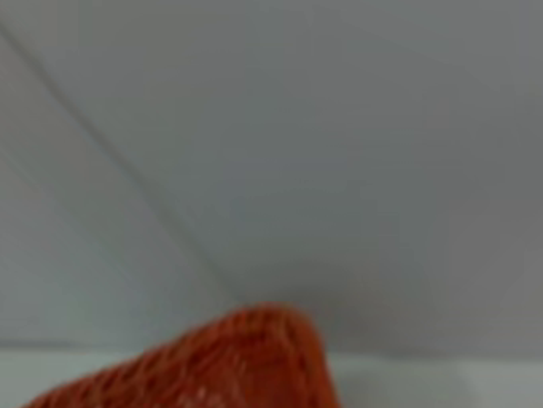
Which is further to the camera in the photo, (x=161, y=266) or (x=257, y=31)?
(x=161, y=266)

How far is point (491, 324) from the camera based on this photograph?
41.9 centimetres

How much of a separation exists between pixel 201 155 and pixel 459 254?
11.2cm

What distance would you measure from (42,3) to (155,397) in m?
0.165

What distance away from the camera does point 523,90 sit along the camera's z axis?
31.3 centimetres

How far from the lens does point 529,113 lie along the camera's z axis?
32.0 centimetres

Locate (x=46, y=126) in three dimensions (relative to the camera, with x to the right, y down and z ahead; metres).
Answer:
(-0.098, -0.033, 0.423)

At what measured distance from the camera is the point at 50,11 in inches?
14.42

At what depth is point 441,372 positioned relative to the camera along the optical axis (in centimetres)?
45.6

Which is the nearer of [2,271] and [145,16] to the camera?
[145,16]

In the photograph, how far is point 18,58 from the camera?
39.4 centimetres

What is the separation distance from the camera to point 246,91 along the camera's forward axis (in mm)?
359

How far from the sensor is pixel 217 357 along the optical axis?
393mm

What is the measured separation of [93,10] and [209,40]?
0.150 feet

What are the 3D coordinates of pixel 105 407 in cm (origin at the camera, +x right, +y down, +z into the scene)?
(-7.1, 8.7, 40.8)

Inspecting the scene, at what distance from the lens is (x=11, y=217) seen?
50.1cm

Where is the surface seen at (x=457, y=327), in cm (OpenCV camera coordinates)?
(8.3, 5.5, 42.8)

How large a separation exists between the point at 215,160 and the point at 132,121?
0.037 m

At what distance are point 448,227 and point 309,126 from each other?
0.224 ft

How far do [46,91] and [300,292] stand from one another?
146mm

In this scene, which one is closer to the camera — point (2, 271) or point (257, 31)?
point (257, 31)
